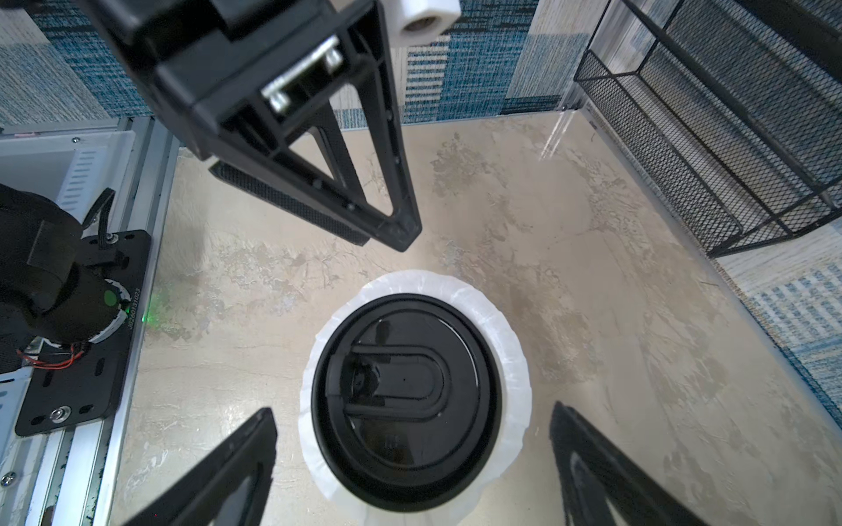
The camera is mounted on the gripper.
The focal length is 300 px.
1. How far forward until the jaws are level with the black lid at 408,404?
3 cm
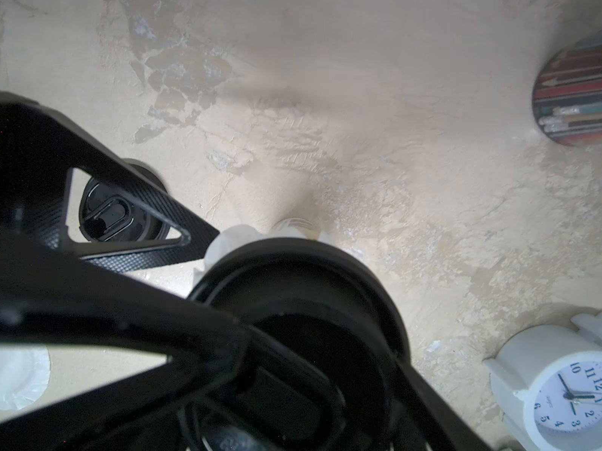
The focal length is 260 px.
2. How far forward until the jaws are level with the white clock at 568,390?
9 cm
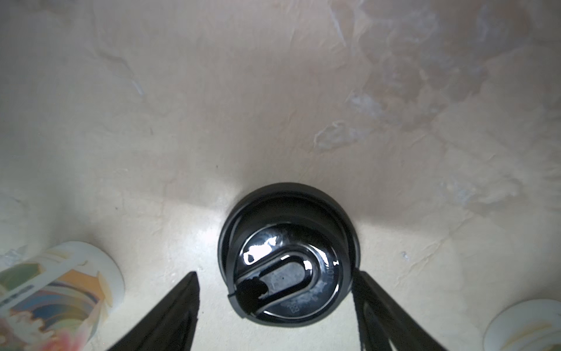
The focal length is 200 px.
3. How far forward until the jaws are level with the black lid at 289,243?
2 cm
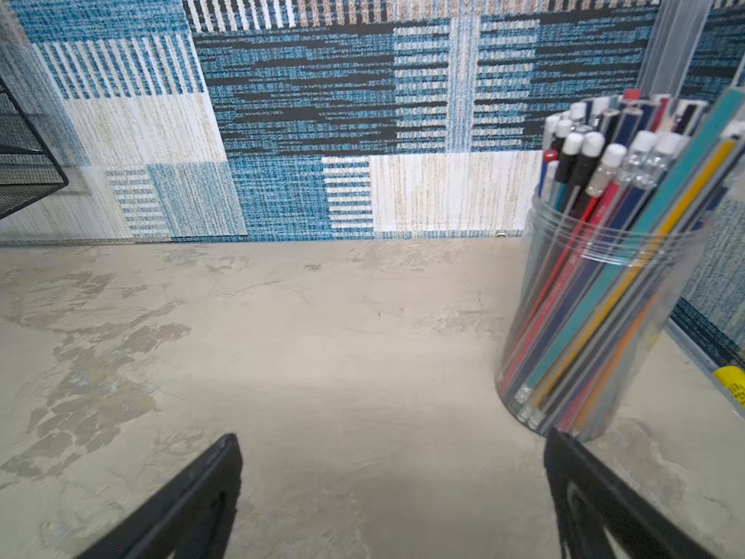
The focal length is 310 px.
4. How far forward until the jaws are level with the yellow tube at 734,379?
15 cm
